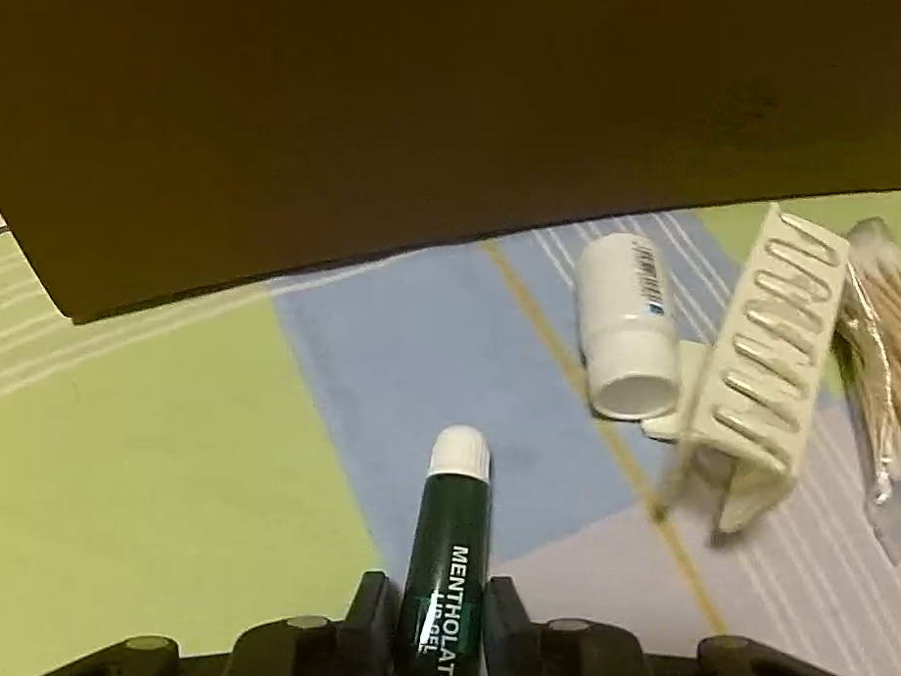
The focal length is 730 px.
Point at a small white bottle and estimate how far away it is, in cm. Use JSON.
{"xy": [625, 326], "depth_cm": 18.4}
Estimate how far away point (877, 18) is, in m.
0.166
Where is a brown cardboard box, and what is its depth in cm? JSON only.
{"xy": [453, 116], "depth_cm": 17.6}
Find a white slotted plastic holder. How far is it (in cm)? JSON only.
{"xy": [767, 351], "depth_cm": 16.0}
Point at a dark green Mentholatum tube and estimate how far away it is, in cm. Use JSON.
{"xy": [449, 566], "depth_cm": 15.1}
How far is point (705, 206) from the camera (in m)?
0.241
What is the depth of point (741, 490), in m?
0.156
